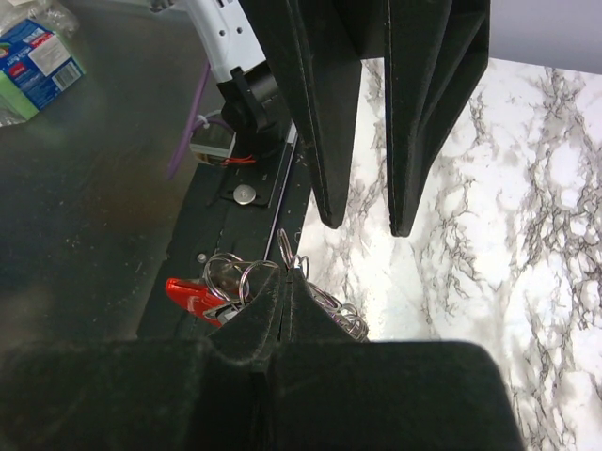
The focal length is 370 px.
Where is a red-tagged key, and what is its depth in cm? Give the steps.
Pixel: (193, 296)
Edge pixels: (166, 281), (215, 308)
Apparent span = sqrt((215 - 166)^2 + (308 - 281)^2) = 56 px
True span ≈ 2.9 cm
Distance = focal length * true span / apparent span = 370 * 2.9 / 56 = 19.2 cm
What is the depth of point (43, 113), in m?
0.556
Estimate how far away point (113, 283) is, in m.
0.451
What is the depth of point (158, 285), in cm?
45.0
